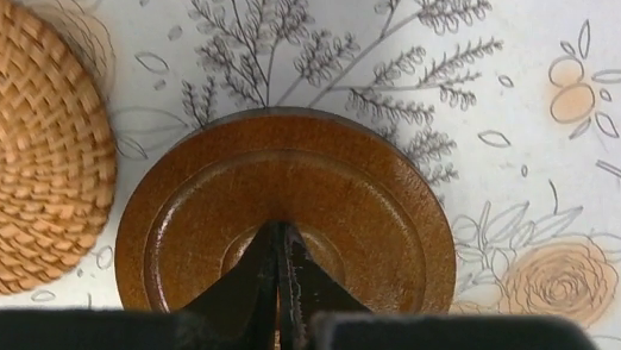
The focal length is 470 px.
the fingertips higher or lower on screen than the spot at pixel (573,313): higher
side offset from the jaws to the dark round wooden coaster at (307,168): 8 millimetres to the right
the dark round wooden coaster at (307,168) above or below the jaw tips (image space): above
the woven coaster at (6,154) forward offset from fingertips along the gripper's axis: 17 millimetres
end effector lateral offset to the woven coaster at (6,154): 86 millimetres to the left
